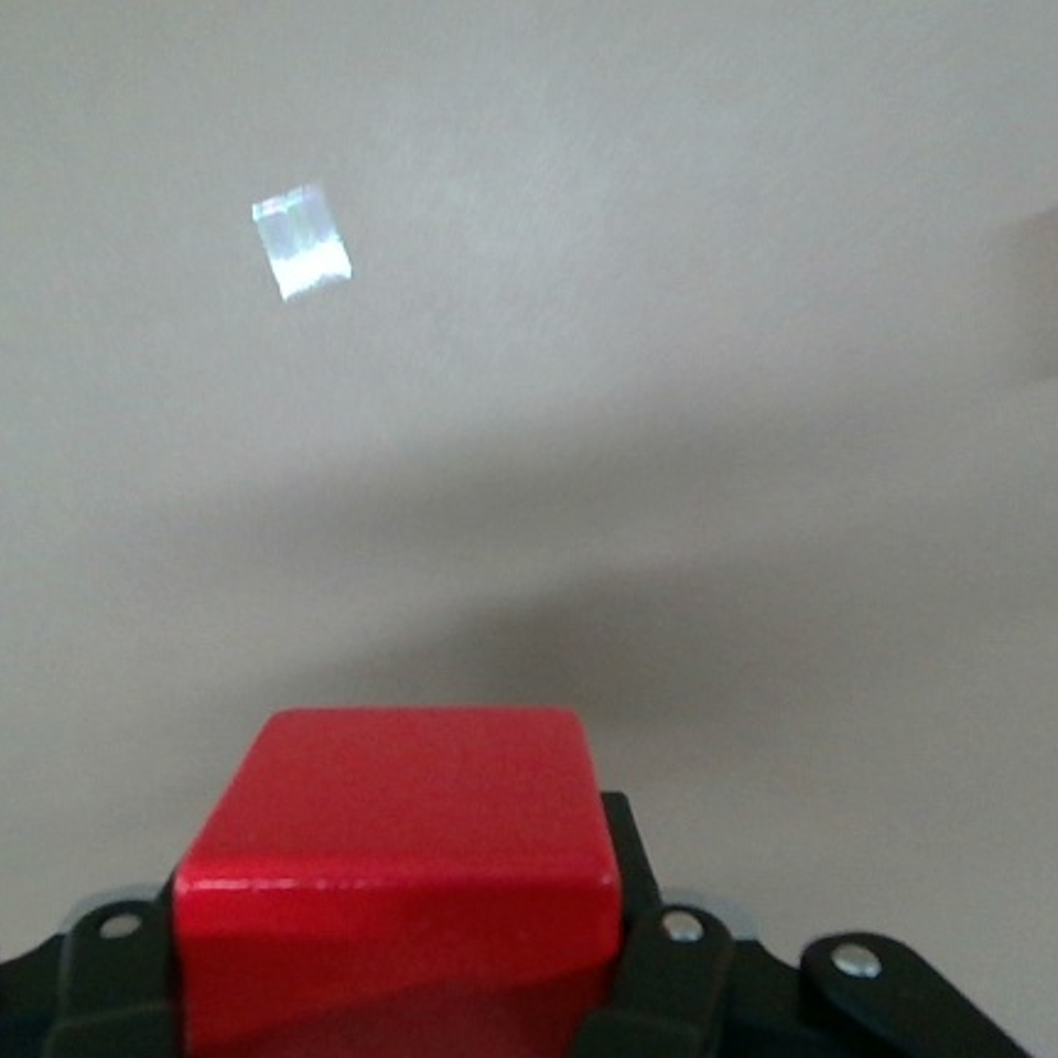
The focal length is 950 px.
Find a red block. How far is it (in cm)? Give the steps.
Pixel: (396, 887)
Edges: (175, 882), (617, 882)
Size in the image = 617 - 175 = 442 px
True size: about 5.0 cm
Depth = focal length * true size / size in the image = 950 * 5.0 / 442 = 10.7 cm
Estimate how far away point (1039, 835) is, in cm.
32.3
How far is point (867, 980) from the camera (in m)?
0.102
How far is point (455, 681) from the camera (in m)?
0.320
